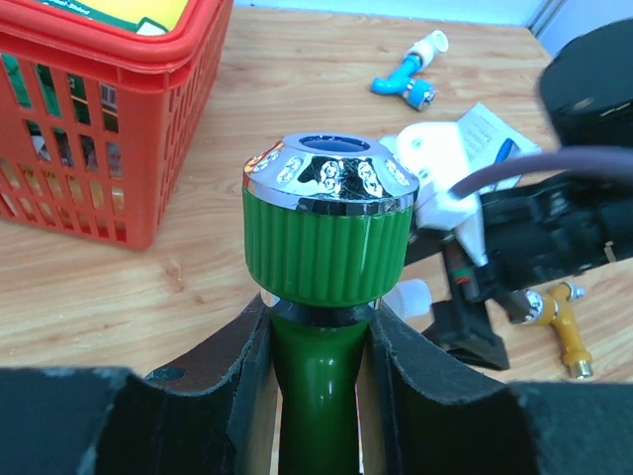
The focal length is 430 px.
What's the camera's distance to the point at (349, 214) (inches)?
3.1 inches
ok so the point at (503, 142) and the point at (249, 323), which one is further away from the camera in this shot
The point at (503, 142)
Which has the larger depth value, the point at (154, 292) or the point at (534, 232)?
The point at (154, 292)
